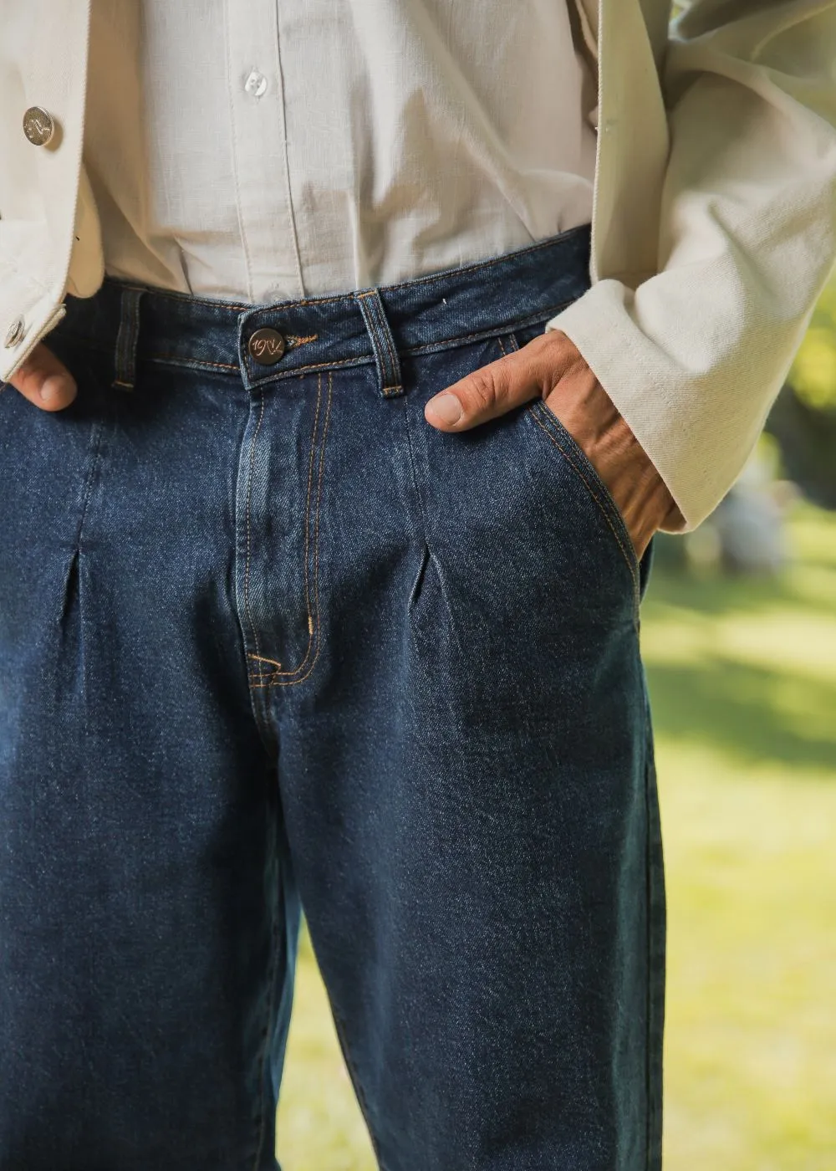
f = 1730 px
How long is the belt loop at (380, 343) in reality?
Around 0.052 m
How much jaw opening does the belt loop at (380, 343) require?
Around 0.010 m
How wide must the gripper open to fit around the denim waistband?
Around 0.034 m
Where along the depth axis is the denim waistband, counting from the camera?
Around 0.829 m
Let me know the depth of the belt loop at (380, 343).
Around 0.823 m
